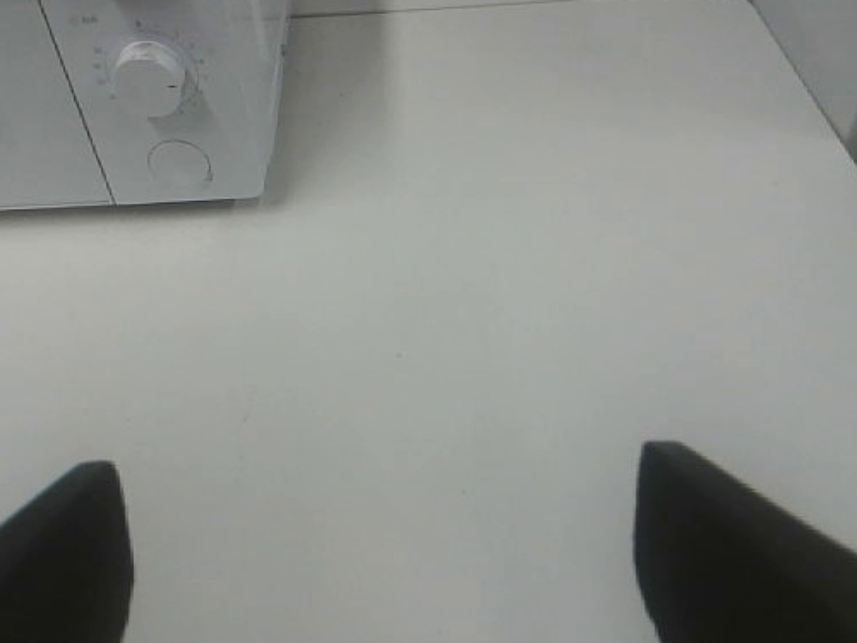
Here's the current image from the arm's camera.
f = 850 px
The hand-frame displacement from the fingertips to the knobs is 105 mm left, 17 mm up and 352 mm forward.
